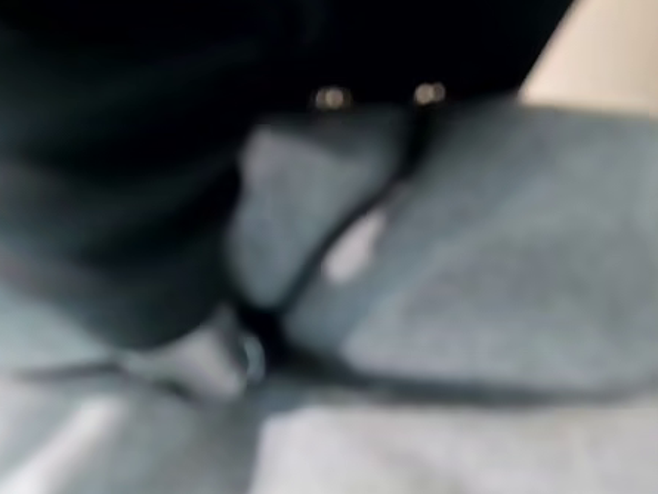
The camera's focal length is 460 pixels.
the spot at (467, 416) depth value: 67 millimetres
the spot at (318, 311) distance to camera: 78 millimetres
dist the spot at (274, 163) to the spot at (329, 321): 27 millimetres
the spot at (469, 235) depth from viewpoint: 74 millimetres
